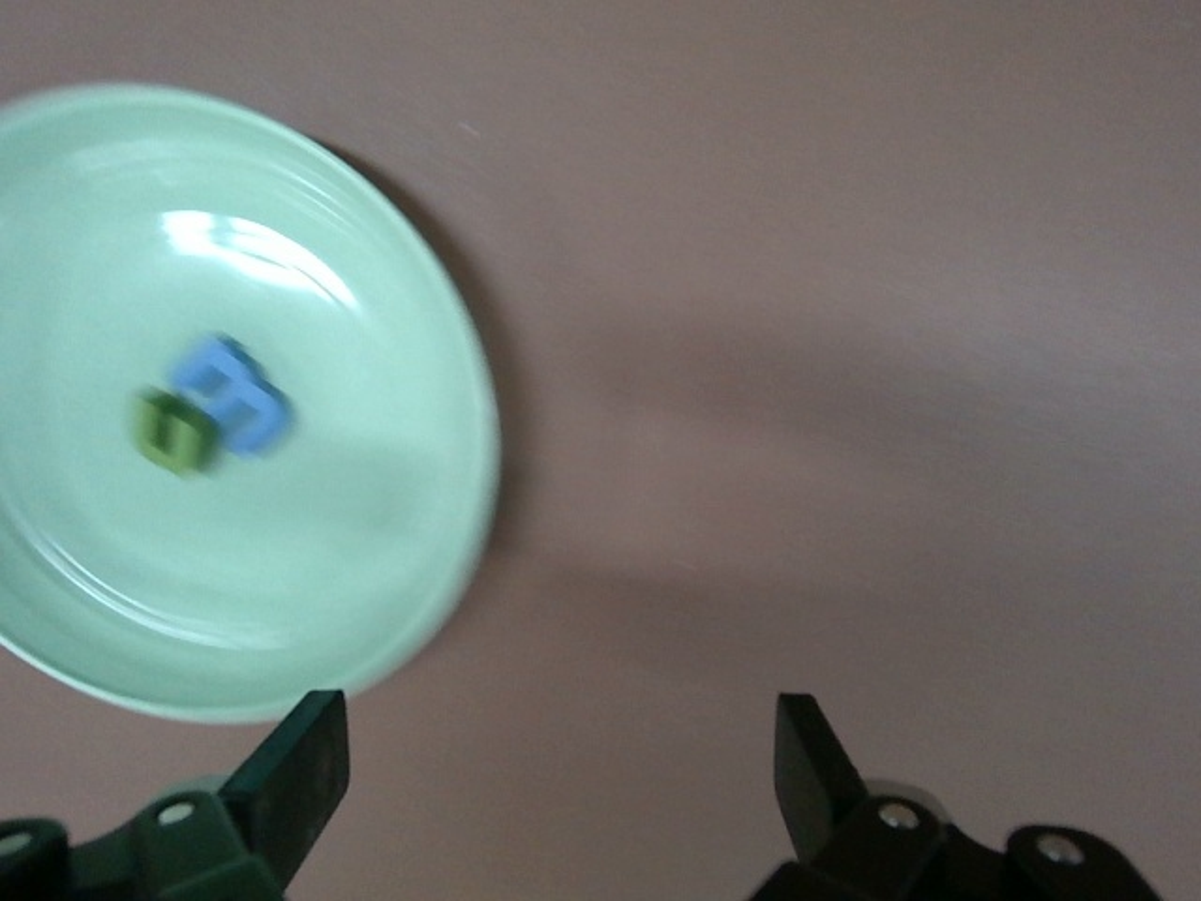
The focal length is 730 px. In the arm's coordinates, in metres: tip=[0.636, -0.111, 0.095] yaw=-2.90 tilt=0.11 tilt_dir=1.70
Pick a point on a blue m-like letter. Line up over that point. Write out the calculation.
Blue m-like letter: pixel (235, 393)
Spot straight below the gripper: (580, 580)
Error right in the picture ~ -0.113 m
Error up in the picture ~ 0.070 m
Picture right, in the arm's axes = (cos(yaw), sin(yaw)) = (cos(-2.90), sin(-2.90)) = (-0.971, -0.239)
Picture up, in the arm's axes = (-sin(yaw), cos(yaw)) = (0.239, -0.971)
Move = error right * picture right + error up * picture up = -0.113 * (-0.971, -0.239) + 0.070 * (0.239, -0.971) = (0.126, -0.041) m
New position = tip + move = (0.636, -0.111) + (0.126, -0.041) = (0.762, -0.152) m
Length of the move = sqrt(0.126**2 + (-0.041)**2) = 0.133 m
Already lined up (within 0.02 m)? 0.133 >= 0.02, so no
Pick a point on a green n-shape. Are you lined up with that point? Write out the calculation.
Green n-shape: pixel (169, 432)
Spot straight below the gripper: (580, 580)
Error right in the picture ~ -0.135 m
Error up in the picture ~ 0.057 m
Picture right, in the arm's axes = (cos(yaw), sin(yaw)) = (cos(-2.90), sin(-2.90)) = (-0.971, -0.239)
Picture up, in the arm's axes = (-sin(yaw), cos(yaw)) = (0.239, -0.971)
Move = error right * picture right + error up * picture up = -0.135 * (-0.971, -0.239) + 0.057 * (0.239, -0.971) = (0.145, -0.023) m
New position = tip + move = (0.636, -0.111) + (0.145, -0.023) = (0.781, -0.134) m
Length of the move = sqrt(0.145**2 + (-0.023)**2) = 0.147 m
Lined up (within 0.02 m)? 0.147 >= 0.02, so no
